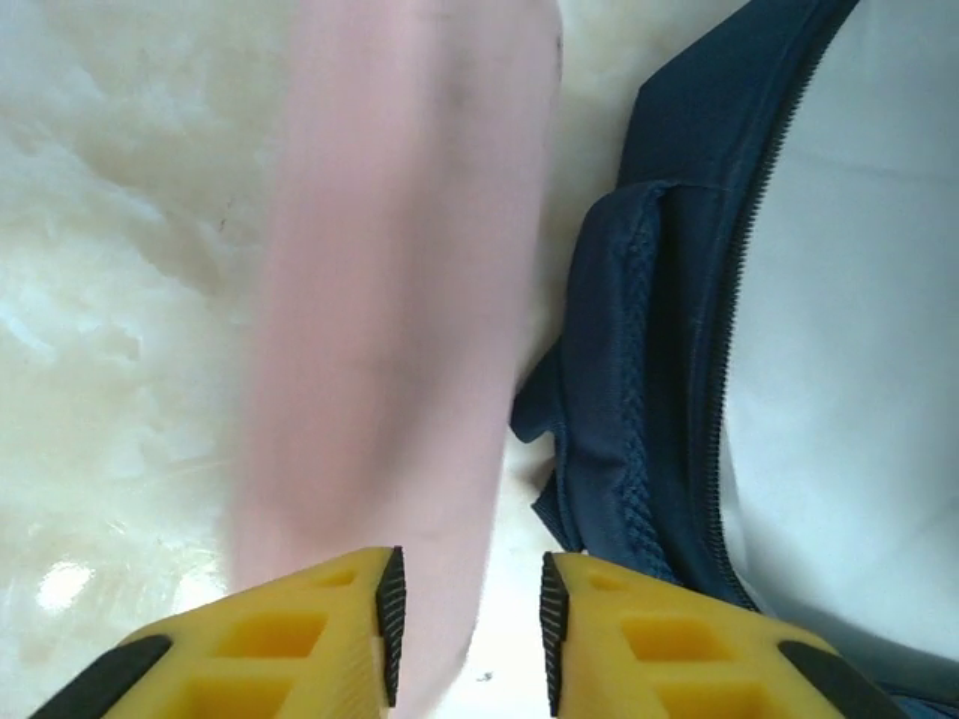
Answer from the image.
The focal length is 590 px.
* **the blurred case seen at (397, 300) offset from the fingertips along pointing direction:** 0.105 metres
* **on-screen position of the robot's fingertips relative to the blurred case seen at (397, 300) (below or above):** below
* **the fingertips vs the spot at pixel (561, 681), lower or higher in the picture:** higher
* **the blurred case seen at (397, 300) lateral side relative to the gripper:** left
